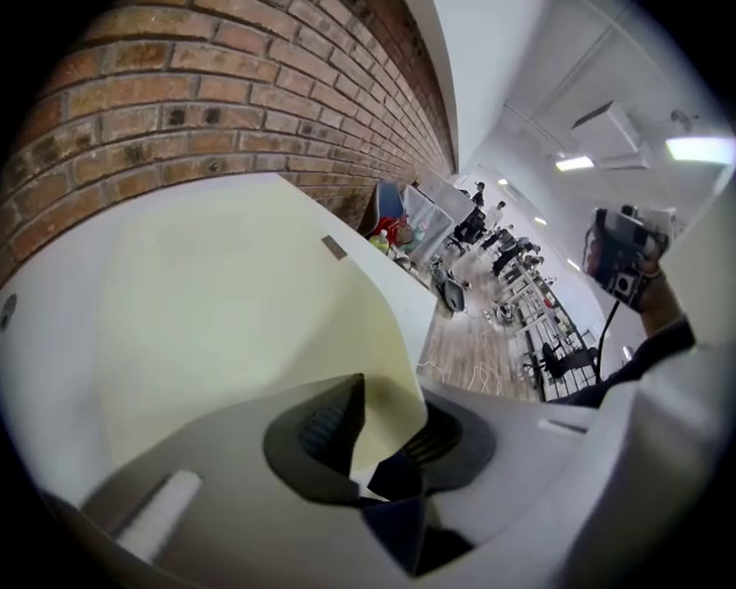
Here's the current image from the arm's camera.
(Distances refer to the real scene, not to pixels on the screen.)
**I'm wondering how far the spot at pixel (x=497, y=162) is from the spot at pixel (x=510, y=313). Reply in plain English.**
Somewhere around 3.55 meters.

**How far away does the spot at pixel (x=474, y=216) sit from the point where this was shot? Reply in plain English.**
Somewhere near 2.92 meters.

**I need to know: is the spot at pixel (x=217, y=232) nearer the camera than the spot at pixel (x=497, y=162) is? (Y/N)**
Y

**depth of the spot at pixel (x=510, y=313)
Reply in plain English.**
It's 2.79 meters away.

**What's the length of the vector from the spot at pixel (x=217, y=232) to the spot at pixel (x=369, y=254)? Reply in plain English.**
They're about 0.29 meters apart.

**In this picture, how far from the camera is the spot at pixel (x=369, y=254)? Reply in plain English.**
0.38 meters, roughly.

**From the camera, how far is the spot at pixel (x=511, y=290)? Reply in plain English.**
Maybe 3.85 meters.

